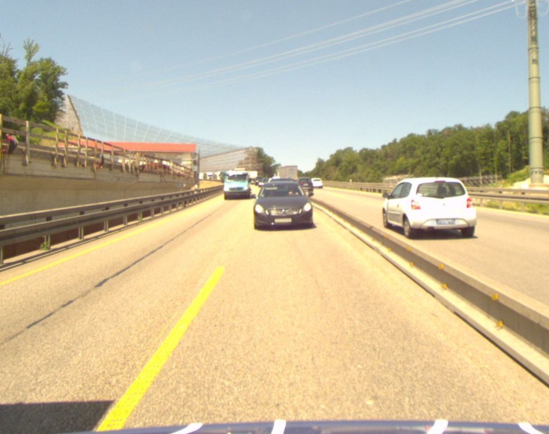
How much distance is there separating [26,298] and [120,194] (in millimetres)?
29948

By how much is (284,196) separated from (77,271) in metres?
9.25

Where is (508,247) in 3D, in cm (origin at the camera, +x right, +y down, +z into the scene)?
(520, 65, 1070)

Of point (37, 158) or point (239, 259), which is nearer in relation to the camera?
point (239, 259)

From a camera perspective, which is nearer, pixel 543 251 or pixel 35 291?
pixel 35 291

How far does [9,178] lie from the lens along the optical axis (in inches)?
718

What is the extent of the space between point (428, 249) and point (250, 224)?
8557mm

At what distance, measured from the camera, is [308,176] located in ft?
172

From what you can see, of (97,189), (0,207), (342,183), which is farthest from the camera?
(342,183)

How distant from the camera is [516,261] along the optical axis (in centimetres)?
888

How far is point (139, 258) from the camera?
1059 centimetres

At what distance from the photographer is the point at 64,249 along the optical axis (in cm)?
1262

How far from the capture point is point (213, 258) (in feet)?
34.0

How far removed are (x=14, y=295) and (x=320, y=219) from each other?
12470 mm

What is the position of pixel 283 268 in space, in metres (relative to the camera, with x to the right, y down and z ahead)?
(0.14, 0.94, 9.06)

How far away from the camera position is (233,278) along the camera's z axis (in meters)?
8.23

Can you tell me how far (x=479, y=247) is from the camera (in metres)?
10.6

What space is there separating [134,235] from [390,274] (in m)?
9.52

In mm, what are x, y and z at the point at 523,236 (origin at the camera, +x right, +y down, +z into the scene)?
(6311, 464, 12173)

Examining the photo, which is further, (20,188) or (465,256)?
(20,188)

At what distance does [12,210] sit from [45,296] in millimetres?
15177

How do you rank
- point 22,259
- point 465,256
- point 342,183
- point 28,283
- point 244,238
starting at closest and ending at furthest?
1. point 28,283
2. point 465,256
3. point 22,259
4. point 244,238
5. point 342,183

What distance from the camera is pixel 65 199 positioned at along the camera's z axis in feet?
84.7
